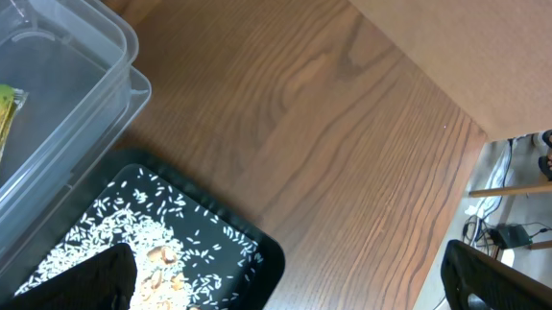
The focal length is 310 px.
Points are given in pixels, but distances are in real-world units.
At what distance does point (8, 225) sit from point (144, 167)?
0.353ft

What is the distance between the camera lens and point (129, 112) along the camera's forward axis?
305mm

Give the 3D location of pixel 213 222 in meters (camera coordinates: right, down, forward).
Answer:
(-0.062, 0.068, 0.314)

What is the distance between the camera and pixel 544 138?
1366 mm

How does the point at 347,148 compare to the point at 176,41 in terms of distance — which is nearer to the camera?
the point at 176,41

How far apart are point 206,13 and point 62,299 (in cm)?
34.2

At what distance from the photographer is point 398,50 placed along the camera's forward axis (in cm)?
43.8

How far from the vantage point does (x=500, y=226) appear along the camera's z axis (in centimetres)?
153.9

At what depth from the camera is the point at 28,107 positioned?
0.280m

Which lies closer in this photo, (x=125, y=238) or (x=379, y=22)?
(x=125, y=238)

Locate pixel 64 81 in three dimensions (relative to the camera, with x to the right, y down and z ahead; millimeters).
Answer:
(-197, -69, 292)

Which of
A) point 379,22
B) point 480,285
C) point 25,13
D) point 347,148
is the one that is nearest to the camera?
point 480,285

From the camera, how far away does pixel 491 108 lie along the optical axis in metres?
0.430

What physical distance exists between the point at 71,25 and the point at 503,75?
1.535 feet

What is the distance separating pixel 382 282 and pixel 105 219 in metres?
0.311

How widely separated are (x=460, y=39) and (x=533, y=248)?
1.780 meters

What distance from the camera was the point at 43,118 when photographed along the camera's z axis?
11.10 inches

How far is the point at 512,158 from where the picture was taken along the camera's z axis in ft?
5.488

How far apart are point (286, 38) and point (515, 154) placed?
1856 mm

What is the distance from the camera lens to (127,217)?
29.0 cm

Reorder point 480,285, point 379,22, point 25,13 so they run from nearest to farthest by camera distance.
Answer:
point 480,285, point 25,13, point 379,22

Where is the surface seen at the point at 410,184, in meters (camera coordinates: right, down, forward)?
(0.178, 0.039, 0.408)

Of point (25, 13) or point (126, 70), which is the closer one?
point (126, 70)
